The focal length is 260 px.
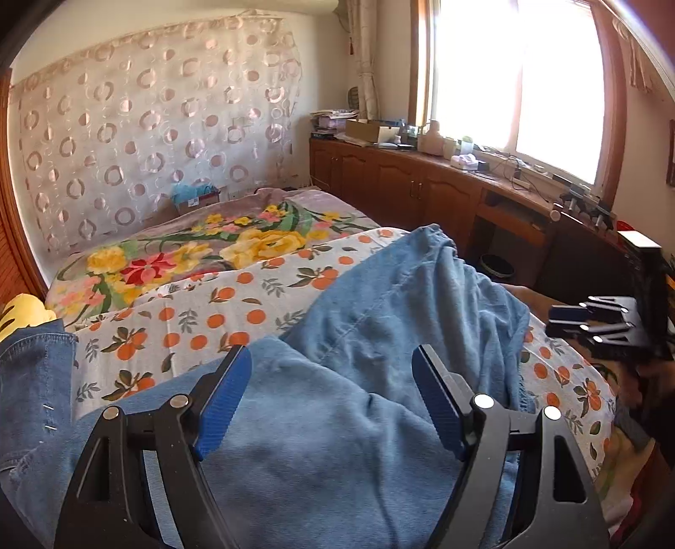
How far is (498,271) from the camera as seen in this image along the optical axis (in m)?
1.179

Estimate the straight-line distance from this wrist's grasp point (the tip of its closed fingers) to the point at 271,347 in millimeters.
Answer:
76

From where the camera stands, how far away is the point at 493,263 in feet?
4.038

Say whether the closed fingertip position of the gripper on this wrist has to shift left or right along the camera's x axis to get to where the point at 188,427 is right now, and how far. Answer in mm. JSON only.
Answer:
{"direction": "left", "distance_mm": 41}

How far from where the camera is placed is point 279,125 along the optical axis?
1630 mm

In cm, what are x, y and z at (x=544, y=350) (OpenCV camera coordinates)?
(23.7, 7.4, 21.1)

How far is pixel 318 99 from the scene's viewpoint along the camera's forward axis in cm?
167.4

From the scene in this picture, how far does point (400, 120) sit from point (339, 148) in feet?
1.564

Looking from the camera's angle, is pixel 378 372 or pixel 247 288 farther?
pixel 247 288

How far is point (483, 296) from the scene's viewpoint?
0.279m

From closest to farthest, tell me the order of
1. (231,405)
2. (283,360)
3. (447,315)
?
(231,405)
(283,360)
(447,315)

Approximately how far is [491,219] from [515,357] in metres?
1.067

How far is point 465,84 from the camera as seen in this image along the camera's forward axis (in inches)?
44.17

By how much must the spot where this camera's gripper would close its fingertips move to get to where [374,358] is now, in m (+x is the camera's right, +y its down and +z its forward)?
(0.035, 0.026, 0.074)

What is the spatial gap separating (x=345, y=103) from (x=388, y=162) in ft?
3.062

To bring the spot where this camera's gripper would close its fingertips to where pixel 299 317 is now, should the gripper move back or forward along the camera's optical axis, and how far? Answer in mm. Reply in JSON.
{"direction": "forward", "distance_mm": 123}

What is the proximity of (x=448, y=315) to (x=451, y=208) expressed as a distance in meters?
1.130

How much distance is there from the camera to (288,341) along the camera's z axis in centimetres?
22.0

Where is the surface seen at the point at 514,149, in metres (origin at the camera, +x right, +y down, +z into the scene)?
(1.063, -0.778, 1.085)

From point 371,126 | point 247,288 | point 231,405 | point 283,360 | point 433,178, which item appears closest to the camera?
point 231,405

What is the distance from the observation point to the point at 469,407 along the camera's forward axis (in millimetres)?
63

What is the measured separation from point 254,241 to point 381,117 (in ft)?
4.818

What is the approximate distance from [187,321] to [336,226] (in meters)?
0.842

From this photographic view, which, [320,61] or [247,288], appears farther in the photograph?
[320,61]

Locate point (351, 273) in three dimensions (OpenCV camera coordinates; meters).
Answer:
(0.023, -0.012, 0.298)

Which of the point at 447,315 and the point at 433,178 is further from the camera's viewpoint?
the point at 433,178

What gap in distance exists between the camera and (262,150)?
1.665 m
